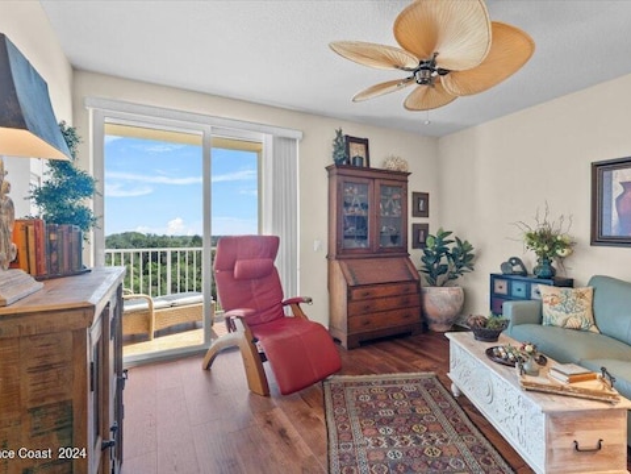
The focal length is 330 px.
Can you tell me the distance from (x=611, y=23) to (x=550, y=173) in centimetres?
152

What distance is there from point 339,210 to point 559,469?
285cm

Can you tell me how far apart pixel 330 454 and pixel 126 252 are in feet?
10.5

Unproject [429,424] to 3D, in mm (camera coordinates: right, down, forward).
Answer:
(719, 1172, 2021)

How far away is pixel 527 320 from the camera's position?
8.69 ft

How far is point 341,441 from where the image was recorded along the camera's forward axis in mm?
1919

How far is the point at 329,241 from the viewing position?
393 centimetres

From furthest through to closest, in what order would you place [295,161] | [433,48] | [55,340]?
[295,161]
[433,48]
[55,340]

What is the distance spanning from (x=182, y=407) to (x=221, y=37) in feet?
8.28

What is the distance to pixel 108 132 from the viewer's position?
11.1ft

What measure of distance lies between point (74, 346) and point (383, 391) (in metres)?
2.17

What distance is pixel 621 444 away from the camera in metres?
1.40

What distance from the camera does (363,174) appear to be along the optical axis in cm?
387

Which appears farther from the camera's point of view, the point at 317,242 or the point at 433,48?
the point at 317,242

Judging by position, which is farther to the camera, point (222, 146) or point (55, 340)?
point (222, 146)

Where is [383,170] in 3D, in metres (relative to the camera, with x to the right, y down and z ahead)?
(0.83, -0.80, 3.94)

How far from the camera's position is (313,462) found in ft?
5.85

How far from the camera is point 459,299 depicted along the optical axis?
12.6ft

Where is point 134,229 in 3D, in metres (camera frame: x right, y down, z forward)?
(-1.72, -0.07, 3.49)

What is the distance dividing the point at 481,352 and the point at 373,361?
126cm

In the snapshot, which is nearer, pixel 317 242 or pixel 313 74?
pixel 313 74

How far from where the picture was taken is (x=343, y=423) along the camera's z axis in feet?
6.88

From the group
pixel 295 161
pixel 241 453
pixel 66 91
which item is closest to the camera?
pixel 241 453
